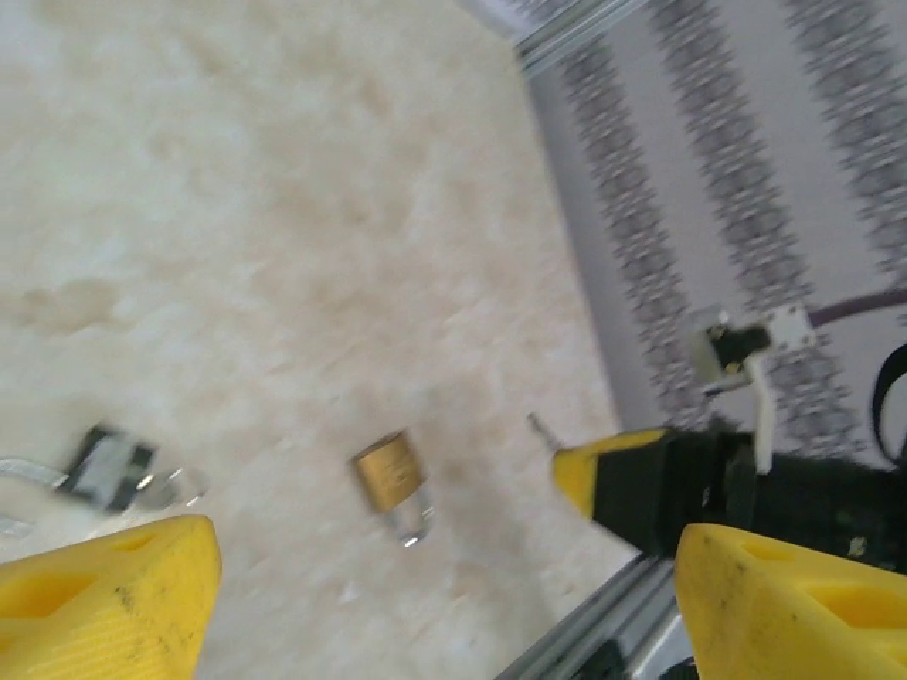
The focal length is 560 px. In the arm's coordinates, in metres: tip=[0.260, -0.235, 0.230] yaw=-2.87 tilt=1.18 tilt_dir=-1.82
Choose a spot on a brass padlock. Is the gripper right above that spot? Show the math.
Brass padlock: at (389, 468)
Spot straight below the gripper: (26, 589)
Error right in the image ≈ 0.177 m
Error up in the image ≈ 0.084 m
Image right, in the arm's axes = (cos(yaw), sin(yaw)) = (cos(-2.87), sin(-2.87)) = (-0.963, -0.268)
Image up, in the arm's axes = (-sin(yaw), cos(yaw)) = (0.268, -0.963)
Move = error right × image right + error up × image up = 0.177 × (-0.963, -0.268) + 0.084 × (0.268, -0.963) = (-0.148, -0.128) m
Target = tip + move = (0.260, -0.235) + (-0.148, -0.128) = (0.112, -0.363) m
Distance to move = √((-0.148)² + (-0.128)²) = 0.196 m
Lined up (within 0.02 m)? 0.196 ≥ 0.02, so no
